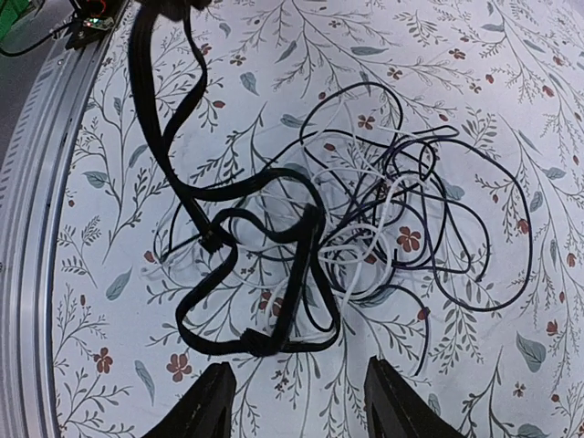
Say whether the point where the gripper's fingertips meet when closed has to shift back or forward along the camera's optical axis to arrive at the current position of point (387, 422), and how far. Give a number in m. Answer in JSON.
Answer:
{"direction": "back", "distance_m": 0.020}

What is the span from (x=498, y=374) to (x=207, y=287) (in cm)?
19.9

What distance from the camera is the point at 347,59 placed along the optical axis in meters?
0.247

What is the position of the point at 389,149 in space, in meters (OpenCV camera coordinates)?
(0.069, -0.049, 0.212)

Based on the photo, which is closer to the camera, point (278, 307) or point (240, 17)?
point (278, 307)

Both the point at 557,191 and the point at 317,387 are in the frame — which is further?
the point at 557,191

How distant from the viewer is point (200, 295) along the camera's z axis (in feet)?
0.620

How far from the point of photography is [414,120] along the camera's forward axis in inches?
8.64

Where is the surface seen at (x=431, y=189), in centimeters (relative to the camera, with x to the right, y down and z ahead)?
(9.5, -1.9, 19.9)

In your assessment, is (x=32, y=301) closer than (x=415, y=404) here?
No

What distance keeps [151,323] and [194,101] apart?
0.591 ft

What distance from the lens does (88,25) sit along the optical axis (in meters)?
0.298

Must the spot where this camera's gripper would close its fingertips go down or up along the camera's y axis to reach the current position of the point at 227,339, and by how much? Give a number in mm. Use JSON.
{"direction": "down", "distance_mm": 23}

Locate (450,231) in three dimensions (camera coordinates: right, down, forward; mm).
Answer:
(104, 9, 188)

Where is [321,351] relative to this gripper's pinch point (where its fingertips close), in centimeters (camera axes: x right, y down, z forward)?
(1.5, 2.7, 7.8)

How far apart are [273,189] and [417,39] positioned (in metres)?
0.208

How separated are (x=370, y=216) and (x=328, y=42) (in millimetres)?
173

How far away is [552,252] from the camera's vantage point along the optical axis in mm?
174

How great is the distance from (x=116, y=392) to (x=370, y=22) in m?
0.388

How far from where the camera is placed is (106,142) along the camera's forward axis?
24.2cm

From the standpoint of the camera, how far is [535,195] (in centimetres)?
19.0

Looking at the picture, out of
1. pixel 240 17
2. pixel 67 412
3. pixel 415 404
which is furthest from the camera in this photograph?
pixel 240 17

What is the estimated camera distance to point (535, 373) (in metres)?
0.148

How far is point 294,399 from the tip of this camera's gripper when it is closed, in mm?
89

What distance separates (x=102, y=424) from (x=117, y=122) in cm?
25.5

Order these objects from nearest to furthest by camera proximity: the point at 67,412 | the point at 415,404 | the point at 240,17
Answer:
the point at 415,404, the point at 67,412, the point at 240,17

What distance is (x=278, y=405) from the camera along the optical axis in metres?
0.162
